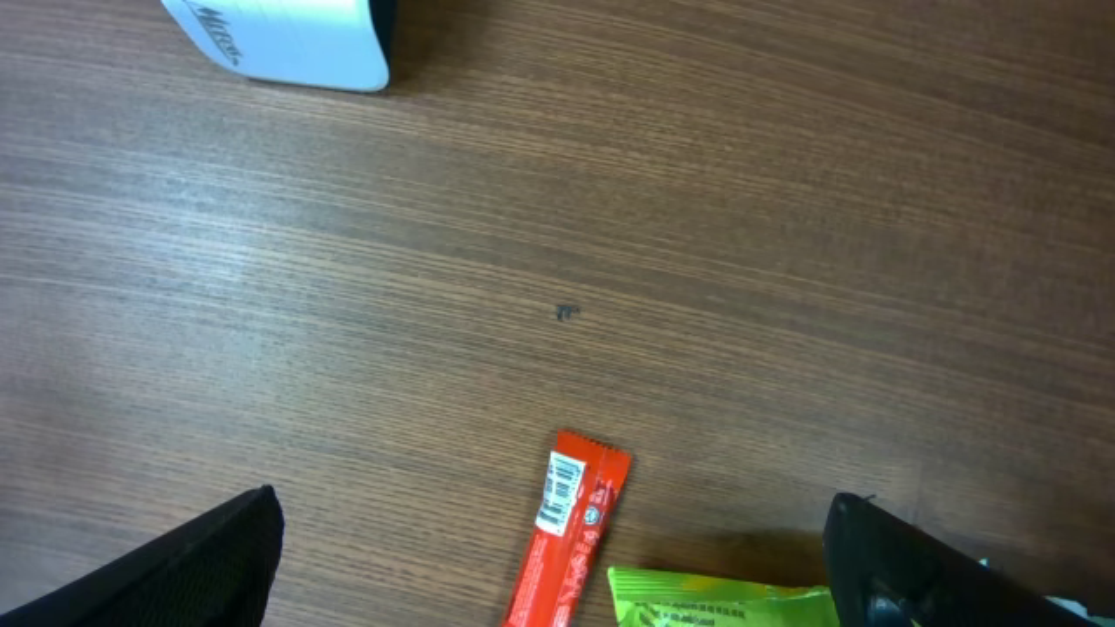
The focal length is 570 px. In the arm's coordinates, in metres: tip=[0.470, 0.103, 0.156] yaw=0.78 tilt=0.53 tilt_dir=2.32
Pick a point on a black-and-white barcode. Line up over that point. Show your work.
Black-and-white barcode: at (567, 469)
Spot straight below the gripper: (547, 425)
Error right in the picture ≈ 0.009 m
Error up in the picture ≈ -0.018 m
Picture right, in the arm's axes = (cos(yaw), sin(yaw)) = (cos(0.78), sin(0.78)) = (0.711, 0.703)
Picture up, in the arm's axes = (-sin(yaw), cos(yaw)) = (-0.703, 0.711)
Move = error right × picture right + error up × picture up = 0.009 × (0.711, 0.703) + (-0.018) × (-0.703, 0.711) = (0.019, -0.006) m
Target = tip + move = (0.470, 0.103) + (0.019, -0.006) = (0.489, 0.097) m
Length of the move = √(0.019² + (-0.006)²) = 0.01992 m
Lined up before the move (within 0.02 m)? 0.01992 < 0.02, so yes
